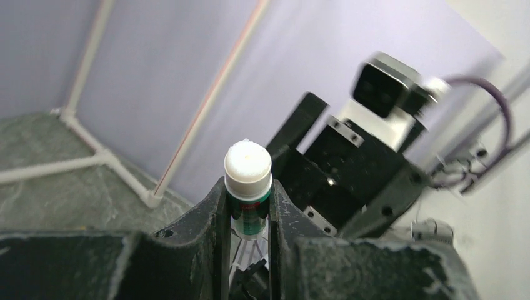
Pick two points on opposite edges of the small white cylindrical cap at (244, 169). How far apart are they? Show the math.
Actual size ≈ 1.7 cm
Opposite edges: (225, 170), (271, 169)
Size in the image = √((271 - 225)² + (170 - 169)²) = 46 px
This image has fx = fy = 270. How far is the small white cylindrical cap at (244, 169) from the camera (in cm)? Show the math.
Distance = focal length × actual size / size in the image = 270 × 1.7 / 46 = 10.0 cm
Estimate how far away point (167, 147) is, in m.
0.855
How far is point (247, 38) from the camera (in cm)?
54.9
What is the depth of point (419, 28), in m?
0.709
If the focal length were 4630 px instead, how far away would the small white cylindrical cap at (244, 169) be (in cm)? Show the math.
Distance = focal length × actual size / size in the image = 4630 × 1.7 / 46 = 171.1 cm
